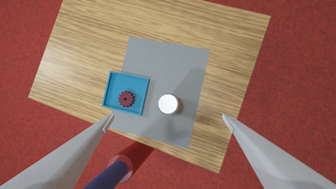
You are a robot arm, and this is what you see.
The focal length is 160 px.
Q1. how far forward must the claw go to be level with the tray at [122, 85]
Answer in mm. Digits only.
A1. 376

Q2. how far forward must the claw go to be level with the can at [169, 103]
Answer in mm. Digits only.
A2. 208

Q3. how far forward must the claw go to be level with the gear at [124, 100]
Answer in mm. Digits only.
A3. 334

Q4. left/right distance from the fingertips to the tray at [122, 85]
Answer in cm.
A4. left by 15.2

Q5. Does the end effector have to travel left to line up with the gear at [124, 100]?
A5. Yes

